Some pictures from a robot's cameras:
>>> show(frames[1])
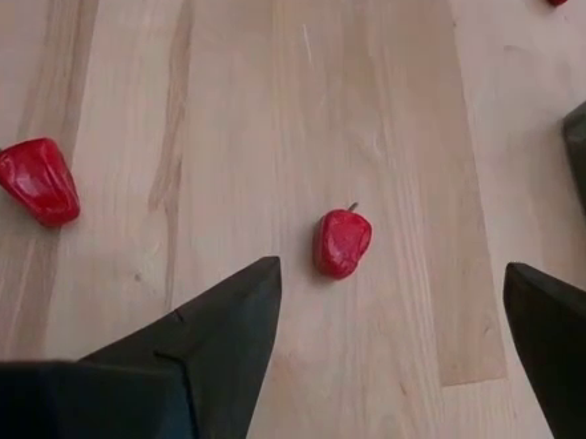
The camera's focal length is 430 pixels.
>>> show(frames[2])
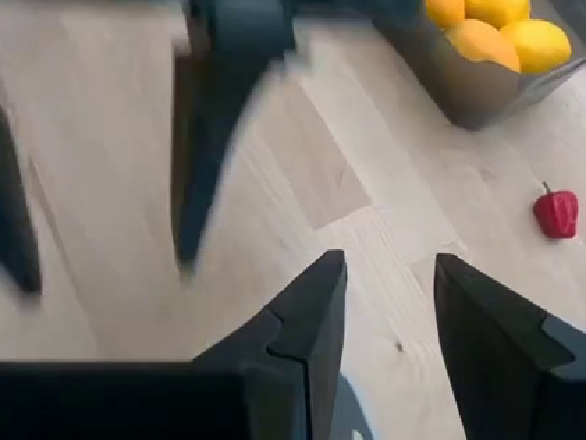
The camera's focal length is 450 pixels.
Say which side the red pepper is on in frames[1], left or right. left
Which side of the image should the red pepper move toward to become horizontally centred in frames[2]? left
